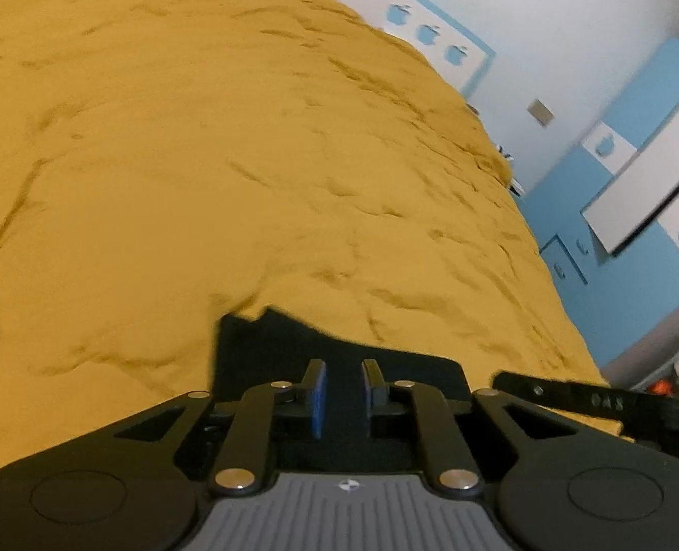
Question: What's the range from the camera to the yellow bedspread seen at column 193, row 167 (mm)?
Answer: 382

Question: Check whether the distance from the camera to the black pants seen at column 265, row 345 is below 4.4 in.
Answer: No

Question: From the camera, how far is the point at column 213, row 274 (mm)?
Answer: 301

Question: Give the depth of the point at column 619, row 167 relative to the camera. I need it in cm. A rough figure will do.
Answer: 162

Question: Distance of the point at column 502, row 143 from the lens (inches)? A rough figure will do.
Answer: 81

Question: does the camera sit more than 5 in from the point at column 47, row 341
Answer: Yes

